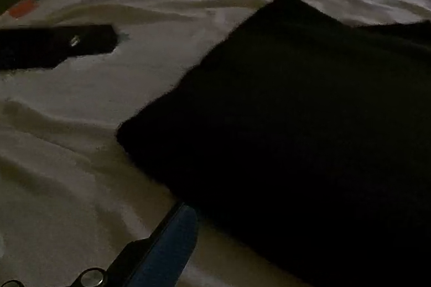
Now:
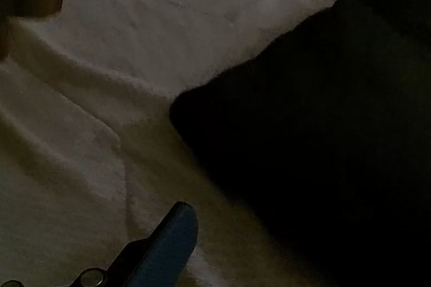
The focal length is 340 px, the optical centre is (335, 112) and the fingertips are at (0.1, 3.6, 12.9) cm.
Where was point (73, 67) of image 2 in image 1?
[50, 121]
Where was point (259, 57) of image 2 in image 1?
[177, 88]
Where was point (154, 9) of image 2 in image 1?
[99, 70]
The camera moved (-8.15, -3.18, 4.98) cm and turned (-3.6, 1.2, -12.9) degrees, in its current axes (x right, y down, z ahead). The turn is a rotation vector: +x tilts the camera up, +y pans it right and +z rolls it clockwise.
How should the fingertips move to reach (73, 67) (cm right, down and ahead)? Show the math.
Same point in image 1: (50, 121)
Lens distortion: too large to triangulate
Estimated depth ~ 15.1 cm
Right of the camera ~ -15.0 cm
Down from the camera ~ -2.6 cm
Offset = (right, down, depth) - fingertips = (-15.0, -2.6, 15.1) - (0.1, 3.6, 12.9) = (-15.1, -6.2, 2.2) cm
Is that point where the fingertips would close? no
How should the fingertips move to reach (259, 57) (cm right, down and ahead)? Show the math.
Same point in image 1: (177, 88)
Lens distortion: too large to triangulate
Estimated depth ~ 18.5 cm
Right of the camera = (x - centre x) * depth / focal length = (259 - 335) * 18.5 / 340 = -4.1 cm
Down from the camera = (y - centre y) * depth / focal length = (57 - 112) * 18.5 / 340 = -3.0 cm
Offset = (right, down, depth) - fingertips = (-4.1, -3.0, 18.5) - (0.1, 3.6, 12.9) = (-4.2, -6.6, 5.6) cm
Is that point where the fingertips would close? no
